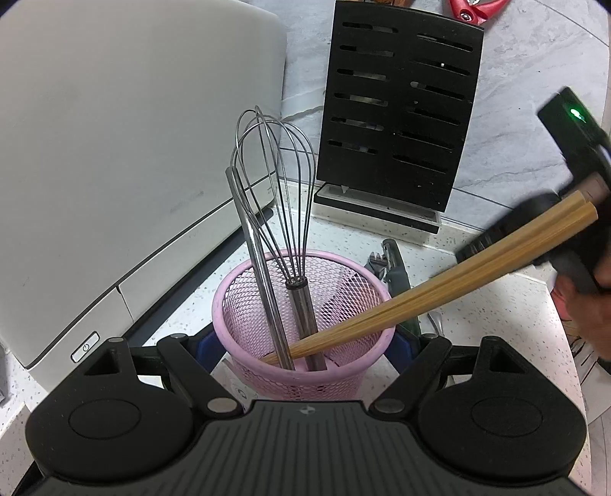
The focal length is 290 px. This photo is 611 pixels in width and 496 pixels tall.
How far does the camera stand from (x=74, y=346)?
0.138 metres

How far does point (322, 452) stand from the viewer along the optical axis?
0.148 feet

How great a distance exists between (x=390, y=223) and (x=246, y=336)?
0.898ft

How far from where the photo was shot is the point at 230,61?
0.683 ft

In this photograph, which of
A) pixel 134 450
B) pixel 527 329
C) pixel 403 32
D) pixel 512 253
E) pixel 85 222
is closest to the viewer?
pixel 134 450

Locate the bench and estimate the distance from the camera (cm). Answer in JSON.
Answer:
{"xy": [497, 324], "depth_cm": 25.5}

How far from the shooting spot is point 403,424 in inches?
2.05

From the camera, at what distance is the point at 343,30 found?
229 mm

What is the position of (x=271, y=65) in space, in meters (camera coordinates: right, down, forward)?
(-0.040, -0.219, 0.273)

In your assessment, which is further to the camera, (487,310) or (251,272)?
(487,310)

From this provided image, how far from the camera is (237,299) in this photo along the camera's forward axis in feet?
0.468

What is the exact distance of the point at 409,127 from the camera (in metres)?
0.267

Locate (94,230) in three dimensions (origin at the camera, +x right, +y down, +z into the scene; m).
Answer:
(-0.133, -0.016, 0.143)

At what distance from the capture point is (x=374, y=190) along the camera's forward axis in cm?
32.1

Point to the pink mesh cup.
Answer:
(299,380)

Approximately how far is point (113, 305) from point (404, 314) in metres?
0.194

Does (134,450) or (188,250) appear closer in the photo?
(134,450)

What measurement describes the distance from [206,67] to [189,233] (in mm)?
148

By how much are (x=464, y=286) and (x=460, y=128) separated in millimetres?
251
